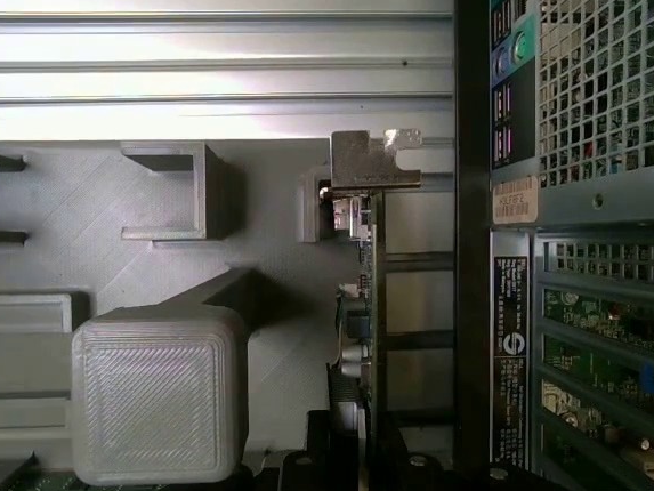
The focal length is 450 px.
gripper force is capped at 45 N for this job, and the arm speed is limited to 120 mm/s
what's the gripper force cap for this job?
the gripper force is capped at 45 N.
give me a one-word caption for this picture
hardware
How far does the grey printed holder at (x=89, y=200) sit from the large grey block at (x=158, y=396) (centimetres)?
The real-world distance between the large grey block at (x=158, y=396) and the grey printed holder at (x=89, y=200) is approximately 16.2cm.
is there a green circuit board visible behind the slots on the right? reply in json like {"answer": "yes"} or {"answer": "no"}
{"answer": "yes"}
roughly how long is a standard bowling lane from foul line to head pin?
about 60 feet
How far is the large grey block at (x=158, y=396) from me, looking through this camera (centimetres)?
The estimated depth of the large grey block at (x=158, y=396) from the camera is 7.6cm.
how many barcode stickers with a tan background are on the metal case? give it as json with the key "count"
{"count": 1}
